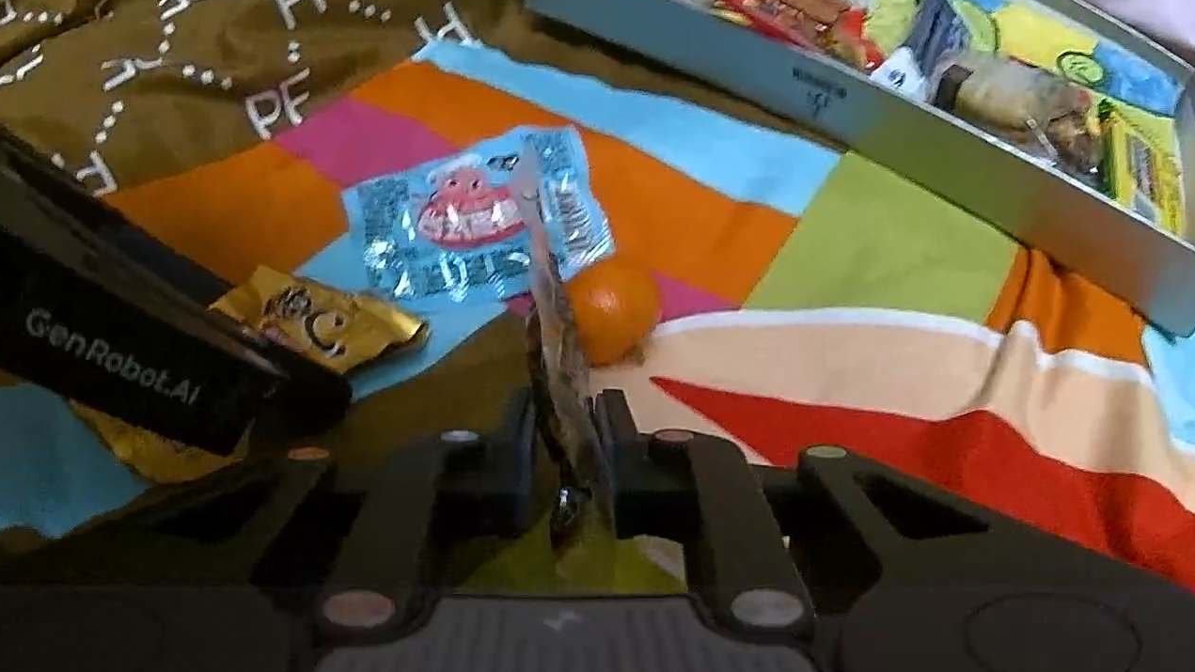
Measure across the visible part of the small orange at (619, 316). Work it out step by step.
True size ≈ 3.1 cm
Edge pixels: (605, 261), (630, 359)
Apparent size = √((630 − 605)² + (359 − 261)²) = 101 px
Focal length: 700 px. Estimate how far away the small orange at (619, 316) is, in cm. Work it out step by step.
Depth = focal length × true size / apparent size = 700 × 3.1 / 101 = 21.5 cm
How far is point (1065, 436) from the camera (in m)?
0.18
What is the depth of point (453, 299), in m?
0.23
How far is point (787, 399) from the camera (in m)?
0.21
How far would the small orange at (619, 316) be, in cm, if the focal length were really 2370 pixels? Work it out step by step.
Depth = focal length × true size / apparent size = 2370 × 3.1 / 101 = 72.7 cm
